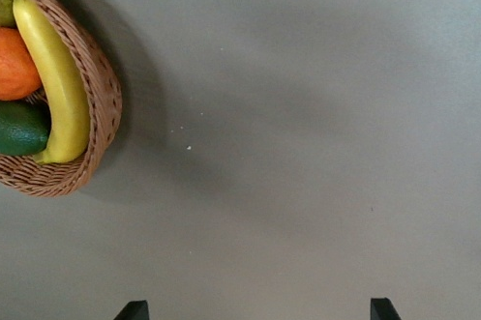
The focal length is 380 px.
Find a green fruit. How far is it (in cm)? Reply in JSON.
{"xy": [13, 127], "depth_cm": 41.0}
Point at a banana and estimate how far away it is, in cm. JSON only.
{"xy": [62, 81], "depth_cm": 38.7}
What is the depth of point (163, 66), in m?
0.41
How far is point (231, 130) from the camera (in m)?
0.41
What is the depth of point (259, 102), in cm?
39.2
